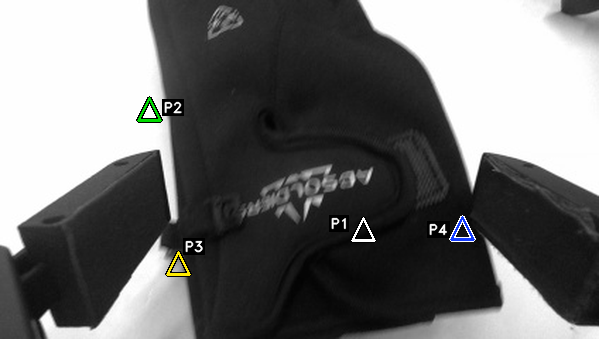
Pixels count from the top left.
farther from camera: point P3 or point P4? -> Point P3
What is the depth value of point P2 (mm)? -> Approximately 147mm
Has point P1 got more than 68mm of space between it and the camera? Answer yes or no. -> Yes
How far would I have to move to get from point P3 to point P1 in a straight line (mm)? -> Approximately 72mm
